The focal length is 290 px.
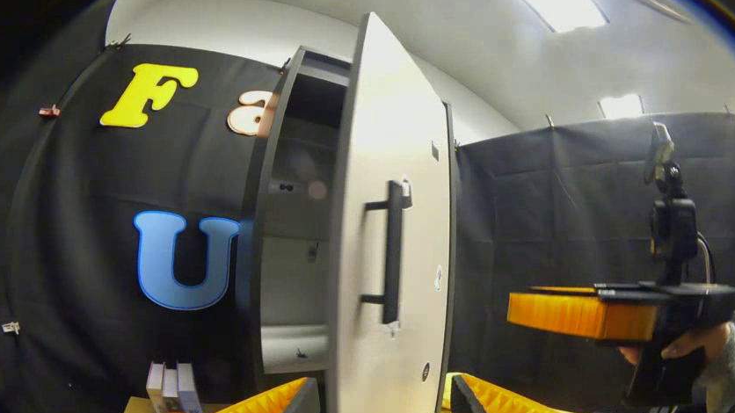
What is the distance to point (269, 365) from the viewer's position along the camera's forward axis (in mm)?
342

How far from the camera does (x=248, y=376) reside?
0.37 meters

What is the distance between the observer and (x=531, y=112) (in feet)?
7.66

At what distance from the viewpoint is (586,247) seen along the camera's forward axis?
945 mm

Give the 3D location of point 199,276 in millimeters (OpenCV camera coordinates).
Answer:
(-491, 208, 685)

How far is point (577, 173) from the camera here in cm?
106.3

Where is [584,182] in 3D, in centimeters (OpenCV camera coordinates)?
(99.7, -17.4, 102.7)

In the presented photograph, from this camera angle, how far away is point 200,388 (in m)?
0.57

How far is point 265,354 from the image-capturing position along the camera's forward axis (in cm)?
39.0

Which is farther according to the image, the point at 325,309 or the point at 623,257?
the point at 623,257

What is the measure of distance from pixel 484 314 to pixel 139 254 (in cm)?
145.8

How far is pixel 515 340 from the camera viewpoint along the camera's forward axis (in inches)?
41.13

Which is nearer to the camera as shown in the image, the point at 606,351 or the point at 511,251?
the point at 606,351

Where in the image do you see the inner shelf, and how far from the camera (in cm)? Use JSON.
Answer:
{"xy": [293, 347], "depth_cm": 45.0}

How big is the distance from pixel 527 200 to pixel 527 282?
45.5 centimetres

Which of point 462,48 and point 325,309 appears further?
point 462,48

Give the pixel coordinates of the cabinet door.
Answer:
(385, 278)

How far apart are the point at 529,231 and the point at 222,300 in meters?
1.31

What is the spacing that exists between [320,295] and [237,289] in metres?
0.24
